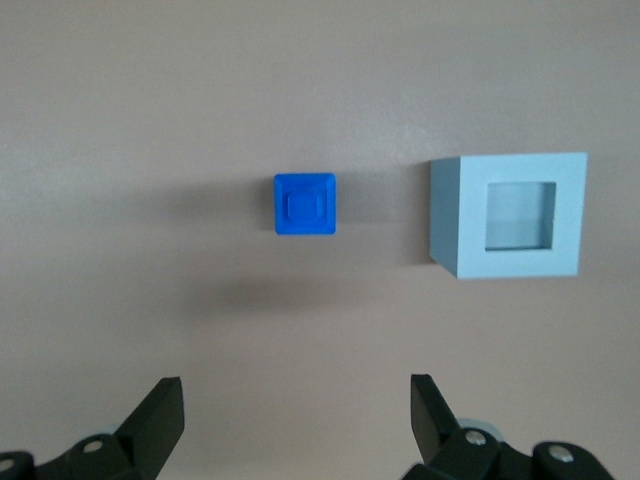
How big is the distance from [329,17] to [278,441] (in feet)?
1.32

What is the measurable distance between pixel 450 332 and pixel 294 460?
0.672 feet

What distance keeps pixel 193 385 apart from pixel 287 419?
3.90 inches

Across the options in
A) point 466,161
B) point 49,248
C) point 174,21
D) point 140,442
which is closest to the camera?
point 140,442

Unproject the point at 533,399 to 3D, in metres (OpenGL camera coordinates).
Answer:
(0.210, -0.159, -0.383)

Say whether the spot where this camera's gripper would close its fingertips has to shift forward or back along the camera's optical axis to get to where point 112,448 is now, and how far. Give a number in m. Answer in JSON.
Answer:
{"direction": "back", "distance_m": 0.058}

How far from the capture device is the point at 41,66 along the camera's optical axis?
33.2 centimetres

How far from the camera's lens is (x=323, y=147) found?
345 millimetres

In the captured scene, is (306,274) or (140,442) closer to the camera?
(140,442)

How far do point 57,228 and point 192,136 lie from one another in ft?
0.50

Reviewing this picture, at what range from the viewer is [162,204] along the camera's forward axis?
0.35 m

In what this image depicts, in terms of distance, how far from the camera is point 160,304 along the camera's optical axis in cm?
36.5

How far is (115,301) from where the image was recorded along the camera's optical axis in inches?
14.36

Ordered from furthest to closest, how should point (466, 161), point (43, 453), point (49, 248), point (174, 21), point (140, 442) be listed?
point (43, 453), point (49, 248), point (174, 21), point (466, 161), point (140, 442)

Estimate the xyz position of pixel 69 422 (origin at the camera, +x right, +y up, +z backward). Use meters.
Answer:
(-0.255, -0.182, -0.382)

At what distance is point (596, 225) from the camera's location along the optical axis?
357mm

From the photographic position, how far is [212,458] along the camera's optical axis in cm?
38.9

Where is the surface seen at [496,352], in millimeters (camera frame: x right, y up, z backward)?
(168, -110, -375)

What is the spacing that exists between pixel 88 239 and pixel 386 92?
0.996 feet

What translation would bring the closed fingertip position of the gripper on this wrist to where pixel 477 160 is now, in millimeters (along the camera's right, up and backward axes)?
(118, 110, -117)

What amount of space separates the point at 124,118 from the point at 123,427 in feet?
1.01

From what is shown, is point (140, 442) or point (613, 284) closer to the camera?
point (140, 442)

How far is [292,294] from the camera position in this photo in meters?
0.36

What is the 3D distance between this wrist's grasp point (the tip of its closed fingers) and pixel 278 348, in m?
0.23

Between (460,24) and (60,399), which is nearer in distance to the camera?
(460,24)

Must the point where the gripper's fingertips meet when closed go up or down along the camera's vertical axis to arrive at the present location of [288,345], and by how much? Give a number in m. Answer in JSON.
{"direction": "down", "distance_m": 0.048}

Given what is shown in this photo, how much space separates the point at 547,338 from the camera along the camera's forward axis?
0.37m
